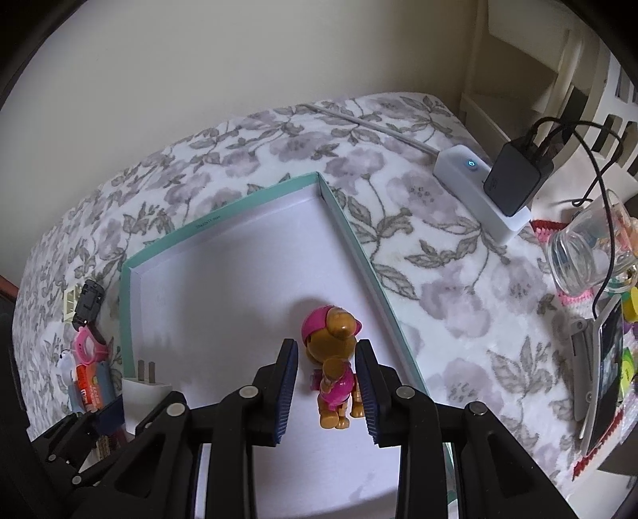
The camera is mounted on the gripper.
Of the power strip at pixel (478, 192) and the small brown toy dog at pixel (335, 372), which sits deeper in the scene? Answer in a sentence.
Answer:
In terms of distance to the camera, between the power strip at pixel (478, 192) and the small brown toy dog at pixel (335, 372) the larger belongs to the power strip.
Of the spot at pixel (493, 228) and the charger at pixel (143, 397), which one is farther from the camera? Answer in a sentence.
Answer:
Of the charger at pixel (143, 397) and the spot at pixel (493, 228), the more remote from the camera is the spot at pixel (493, 228).
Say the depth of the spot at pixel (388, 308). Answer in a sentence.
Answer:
The spot at pixel (388, 308) is at a depth of 15 cm.
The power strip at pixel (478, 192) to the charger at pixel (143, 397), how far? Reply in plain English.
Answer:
Straight-line distance, the power strip at pixel (478, 192) to the charger at pixel (143, 397): 31 cm.
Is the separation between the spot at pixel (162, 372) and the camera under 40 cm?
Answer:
Yes
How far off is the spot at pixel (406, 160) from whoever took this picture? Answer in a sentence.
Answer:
The camera sees the spot at pixel (406, 160) at a depth of 24 cm.
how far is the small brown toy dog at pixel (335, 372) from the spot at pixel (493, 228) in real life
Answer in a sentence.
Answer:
As the crow flies, the spot at pixel (493, 228) to the small brown toy dog at pixel (335, 372) is 20 cm.
